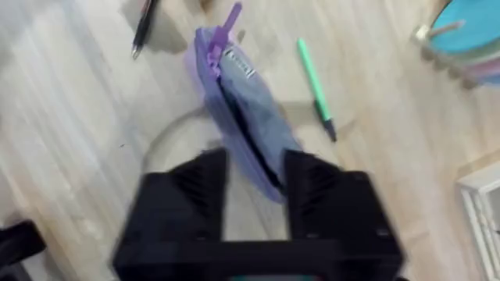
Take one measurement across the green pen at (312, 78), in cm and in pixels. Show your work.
Physical span ~ 14.5 cm
Edge pixels: (300, 38), (332, 141)
Span in pixels = sqrt((332 - 300)**2 + (141 - 38)**2) = 108 px
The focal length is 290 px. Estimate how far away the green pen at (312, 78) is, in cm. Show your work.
Depth = focal length * physical span / span in pixels = 290 * 14.5 / 108 = 38.9 cm
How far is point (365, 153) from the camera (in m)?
0.41
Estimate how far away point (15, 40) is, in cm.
34.8
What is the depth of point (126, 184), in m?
0.38
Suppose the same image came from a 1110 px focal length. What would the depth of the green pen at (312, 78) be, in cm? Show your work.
Depth = focal length * physical span / span in pixels = 1110 * 14.5 / 108 = 149.0 cm
